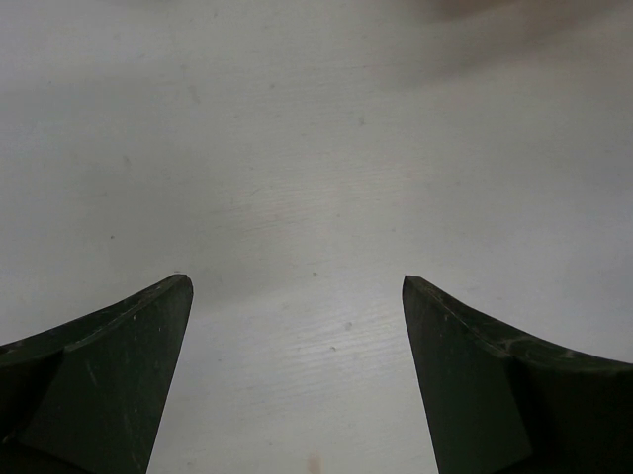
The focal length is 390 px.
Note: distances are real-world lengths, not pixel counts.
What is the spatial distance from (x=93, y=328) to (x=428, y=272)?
0.243 metres

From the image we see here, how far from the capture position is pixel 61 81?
24.6 cm

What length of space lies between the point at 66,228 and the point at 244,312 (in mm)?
126

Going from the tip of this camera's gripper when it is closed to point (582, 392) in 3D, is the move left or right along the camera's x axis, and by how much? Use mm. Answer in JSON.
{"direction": "right", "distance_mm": 42}

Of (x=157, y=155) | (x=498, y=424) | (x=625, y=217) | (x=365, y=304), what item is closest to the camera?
(x=498, y=424)

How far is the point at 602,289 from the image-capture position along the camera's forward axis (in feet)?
1.042

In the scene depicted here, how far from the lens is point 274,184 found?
0.270 meters

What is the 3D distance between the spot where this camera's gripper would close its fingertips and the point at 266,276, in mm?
122

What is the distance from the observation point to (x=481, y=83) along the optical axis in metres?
0.299

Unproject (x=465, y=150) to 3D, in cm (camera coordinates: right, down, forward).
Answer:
(12.0, -6.9, 29.6)

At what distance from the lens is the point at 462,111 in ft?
0.971

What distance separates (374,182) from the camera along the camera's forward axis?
28.3 cm

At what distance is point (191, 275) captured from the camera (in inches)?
10.23

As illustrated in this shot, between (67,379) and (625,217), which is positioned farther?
(625,217)

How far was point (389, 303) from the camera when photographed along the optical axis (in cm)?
28.4

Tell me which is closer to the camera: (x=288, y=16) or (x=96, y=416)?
(x=96, y=416)

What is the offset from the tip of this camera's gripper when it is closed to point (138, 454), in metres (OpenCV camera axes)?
(-0.042, 0.043, -0.042)

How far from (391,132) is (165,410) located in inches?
9.82

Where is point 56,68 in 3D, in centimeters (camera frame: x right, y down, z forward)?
(-16.1, -11.0, 24.5)

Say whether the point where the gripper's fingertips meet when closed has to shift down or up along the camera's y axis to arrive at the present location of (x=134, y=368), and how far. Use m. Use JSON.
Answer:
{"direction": "down", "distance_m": 0.018}

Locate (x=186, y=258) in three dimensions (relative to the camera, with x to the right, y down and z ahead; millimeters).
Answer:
(-82, 12, 259)

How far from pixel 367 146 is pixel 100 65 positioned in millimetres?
187

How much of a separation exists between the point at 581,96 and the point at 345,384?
0.299m

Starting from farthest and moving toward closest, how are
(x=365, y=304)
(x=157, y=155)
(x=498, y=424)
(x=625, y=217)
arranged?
1. (x=625, y=217)
2. (x=365, y=304)
3. (x=157, y=155)
4. (x=498, y=424)

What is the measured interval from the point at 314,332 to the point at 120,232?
14.6 cm

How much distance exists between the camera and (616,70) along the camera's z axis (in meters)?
0.321

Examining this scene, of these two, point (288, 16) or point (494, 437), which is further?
point (288, 16)
